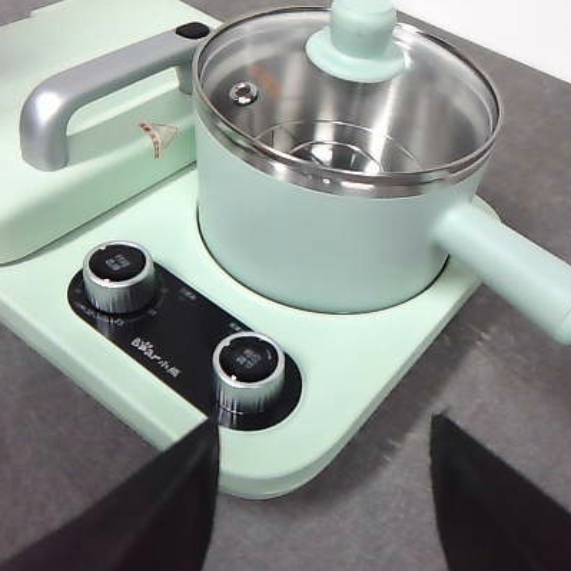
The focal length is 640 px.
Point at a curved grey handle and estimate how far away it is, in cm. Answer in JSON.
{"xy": [80, 85], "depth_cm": 32.9}
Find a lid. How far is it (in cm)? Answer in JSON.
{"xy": [345, 100], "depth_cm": 32.0}
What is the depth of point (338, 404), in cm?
30.2
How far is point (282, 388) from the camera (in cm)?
30.1
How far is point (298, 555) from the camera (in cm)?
30.6
